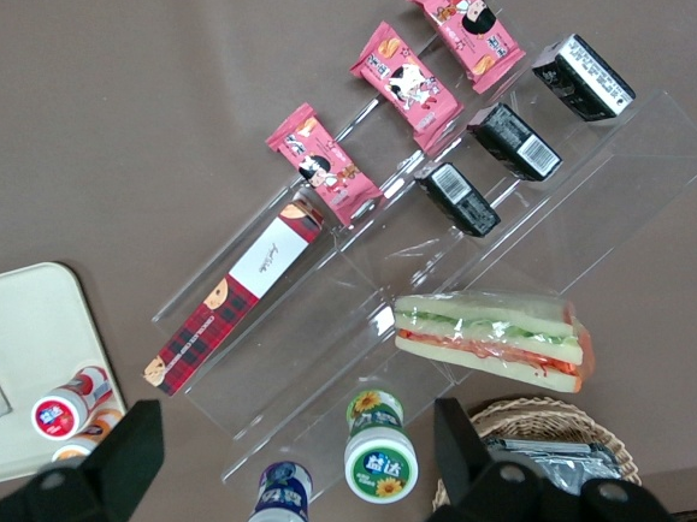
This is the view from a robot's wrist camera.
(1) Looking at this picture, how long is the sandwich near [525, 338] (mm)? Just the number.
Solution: 152
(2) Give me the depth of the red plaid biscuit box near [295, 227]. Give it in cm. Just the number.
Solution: 43.7
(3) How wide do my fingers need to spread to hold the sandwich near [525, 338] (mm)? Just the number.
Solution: 63
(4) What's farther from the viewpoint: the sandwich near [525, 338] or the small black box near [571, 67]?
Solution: small black box
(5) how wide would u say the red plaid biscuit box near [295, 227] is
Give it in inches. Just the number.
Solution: 1.5
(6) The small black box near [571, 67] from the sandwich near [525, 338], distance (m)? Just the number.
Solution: 0.224
